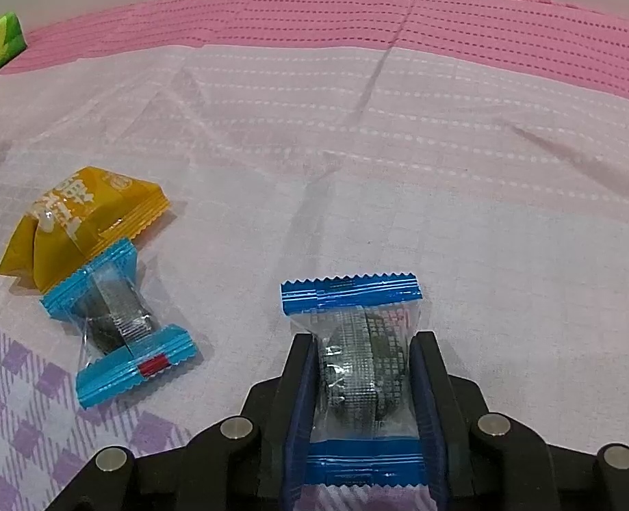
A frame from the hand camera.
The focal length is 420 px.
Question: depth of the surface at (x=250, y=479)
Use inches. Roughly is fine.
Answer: 3

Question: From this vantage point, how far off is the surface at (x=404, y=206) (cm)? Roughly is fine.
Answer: 15

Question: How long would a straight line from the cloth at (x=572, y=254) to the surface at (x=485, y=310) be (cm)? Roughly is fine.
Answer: 4

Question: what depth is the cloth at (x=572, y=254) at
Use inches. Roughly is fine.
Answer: 5

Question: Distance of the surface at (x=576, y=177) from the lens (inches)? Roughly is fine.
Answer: 6

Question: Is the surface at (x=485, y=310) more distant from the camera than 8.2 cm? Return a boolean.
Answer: True

